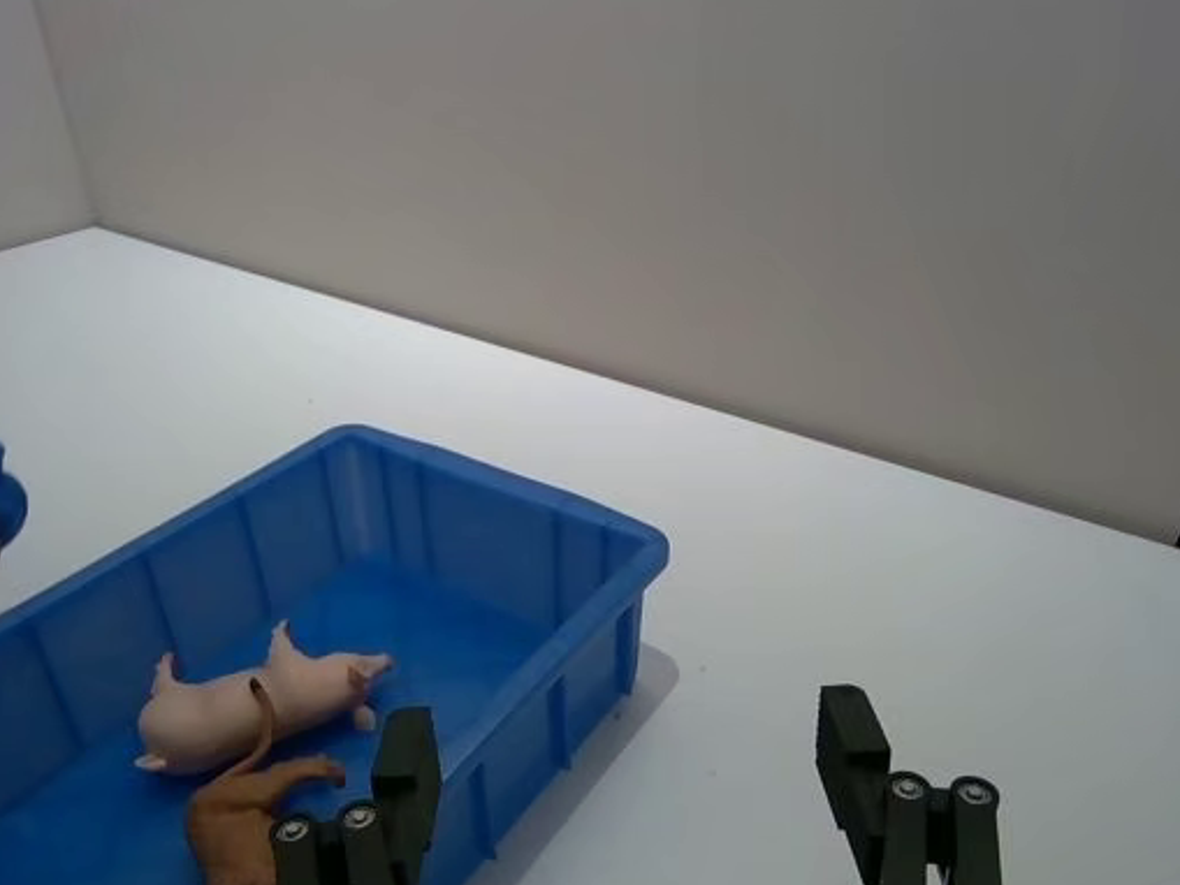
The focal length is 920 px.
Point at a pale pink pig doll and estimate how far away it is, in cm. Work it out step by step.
Position in the image: (200, 726)
Endpoints: (139, 723), (391, 658)
Size in pixels = √((391 - 139)² + (723 - 658)²) = 260 px
Real size ≈ 9.3 cm
Distance = focal length · real size / size in pixels = 920 · 9.3 / 260 = 32.9 cm
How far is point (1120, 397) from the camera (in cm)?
46.5
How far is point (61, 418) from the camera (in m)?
0.580
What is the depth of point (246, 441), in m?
0.560
